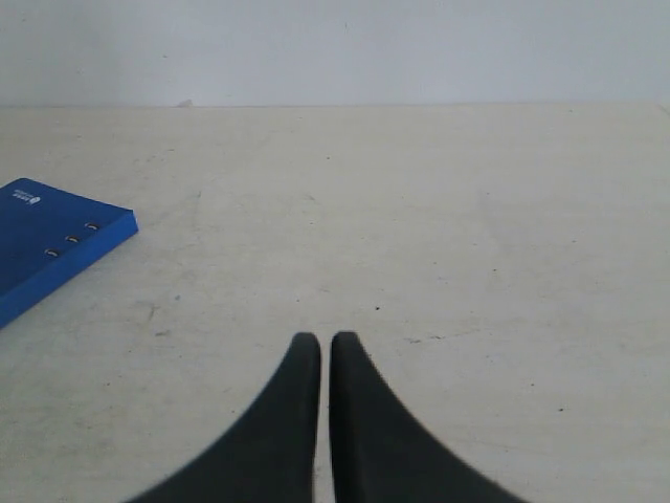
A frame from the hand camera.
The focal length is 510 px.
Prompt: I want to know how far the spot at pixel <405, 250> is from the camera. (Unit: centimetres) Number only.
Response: 41.5

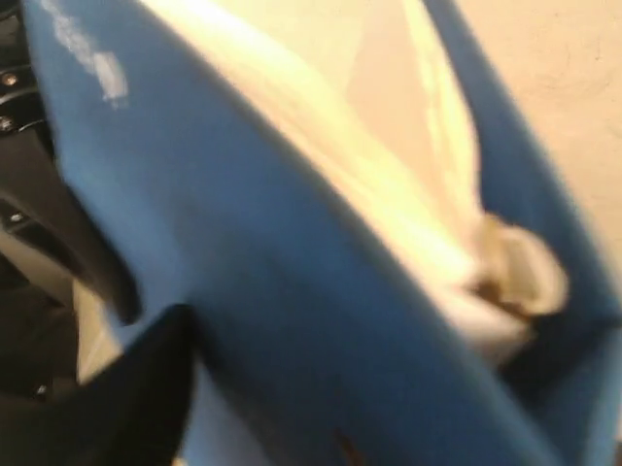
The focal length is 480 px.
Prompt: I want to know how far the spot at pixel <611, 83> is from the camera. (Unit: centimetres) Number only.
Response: 17.1

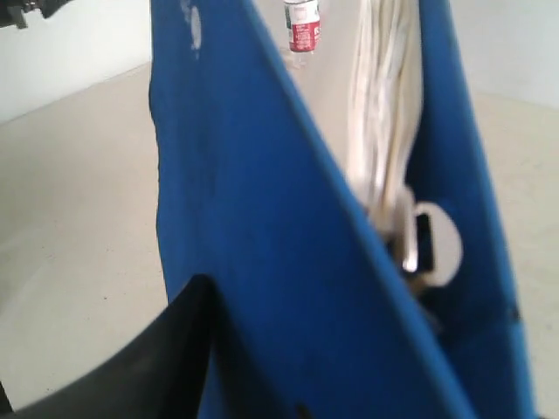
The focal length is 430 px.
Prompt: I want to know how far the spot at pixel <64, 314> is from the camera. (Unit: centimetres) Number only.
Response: 45.2

